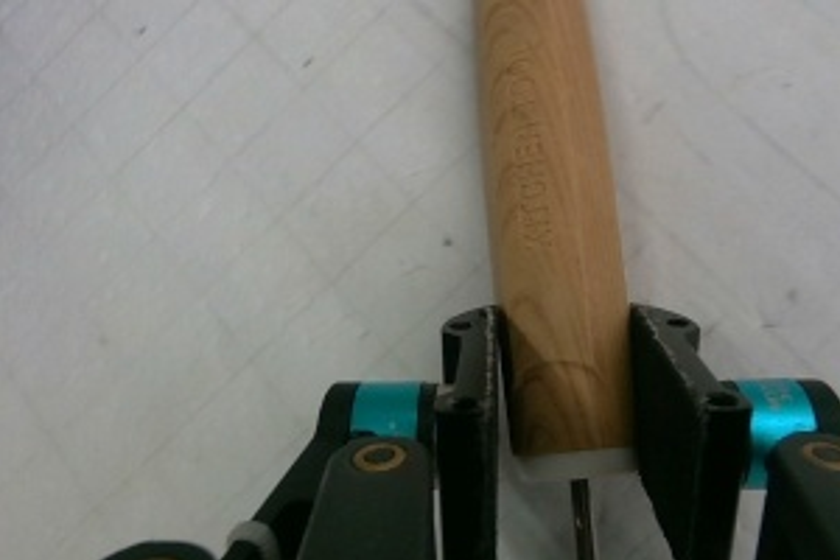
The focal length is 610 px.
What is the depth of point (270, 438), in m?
0.125
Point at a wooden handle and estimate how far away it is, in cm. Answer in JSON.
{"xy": [547, 175], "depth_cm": 9.0}
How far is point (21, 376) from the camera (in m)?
0.140
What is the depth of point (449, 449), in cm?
6.9
